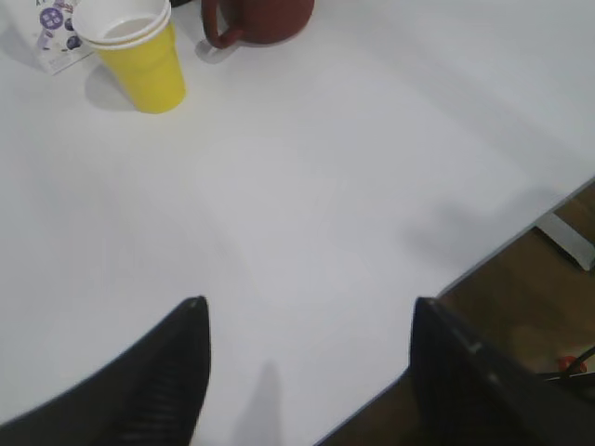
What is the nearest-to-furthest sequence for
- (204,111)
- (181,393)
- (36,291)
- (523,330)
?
(181,393)
(36,291)
(204,111)
(523,330)

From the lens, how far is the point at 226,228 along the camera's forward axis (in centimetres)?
32.4

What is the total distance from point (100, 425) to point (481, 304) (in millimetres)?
1099

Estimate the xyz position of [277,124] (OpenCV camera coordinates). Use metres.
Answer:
(-0.016, -0.068, 0.373)

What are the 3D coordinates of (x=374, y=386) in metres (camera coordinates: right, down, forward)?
(0.043, 0.101, 0.260)

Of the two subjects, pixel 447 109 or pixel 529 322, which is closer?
pixel 447 109

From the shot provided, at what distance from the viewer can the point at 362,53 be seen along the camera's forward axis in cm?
41.0

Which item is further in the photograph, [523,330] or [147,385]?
[523,330]

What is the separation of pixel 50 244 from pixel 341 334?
21.6 cm

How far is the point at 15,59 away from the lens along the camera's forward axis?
1.470 feet

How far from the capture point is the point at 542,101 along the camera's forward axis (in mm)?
358

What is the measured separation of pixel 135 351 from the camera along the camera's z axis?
8.7 centimetres

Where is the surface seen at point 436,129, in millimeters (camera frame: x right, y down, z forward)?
(107, -60, 355)

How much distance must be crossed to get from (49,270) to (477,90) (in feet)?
1.15

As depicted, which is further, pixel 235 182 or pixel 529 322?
pixel 529 322

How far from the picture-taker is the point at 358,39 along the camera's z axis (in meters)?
0.42

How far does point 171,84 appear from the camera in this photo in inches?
14.83

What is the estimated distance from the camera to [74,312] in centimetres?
30.0

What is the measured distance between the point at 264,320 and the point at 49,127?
25.9 cm

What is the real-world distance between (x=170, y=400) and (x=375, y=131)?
11.78 inches

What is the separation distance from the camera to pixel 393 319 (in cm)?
27.9

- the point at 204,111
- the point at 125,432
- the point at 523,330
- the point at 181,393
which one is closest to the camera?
the point at 125,432

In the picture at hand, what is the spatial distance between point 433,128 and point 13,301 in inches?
12.73
